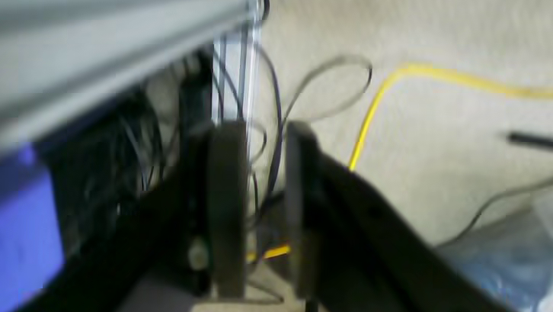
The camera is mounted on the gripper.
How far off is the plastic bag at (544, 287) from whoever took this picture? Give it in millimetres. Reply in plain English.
The estimated depth of the plastic bag at (544, 287) from the camera is 551 mm.

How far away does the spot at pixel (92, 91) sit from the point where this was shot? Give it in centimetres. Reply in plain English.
Measured from the camera, the spot at pixel (92, 91) is 20.9 cm away.

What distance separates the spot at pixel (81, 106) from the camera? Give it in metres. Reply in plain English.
The spot at pixel (81, 106) appears at a camera distance of 0.201 m.

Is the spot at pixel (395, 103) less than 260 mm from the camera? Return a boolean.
False

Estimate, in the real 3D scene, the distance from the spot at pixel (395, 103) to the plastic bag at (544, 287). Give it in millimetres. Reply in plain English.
The Euclidean distance from the spot at pixel (395, 103) to the plastic bag at (544, 287) measures 312 mm.

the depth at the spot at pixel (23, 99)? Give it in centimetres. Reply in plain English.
The camera sees the spot at pixel (23, 99) at a depth of 16.4 cm.

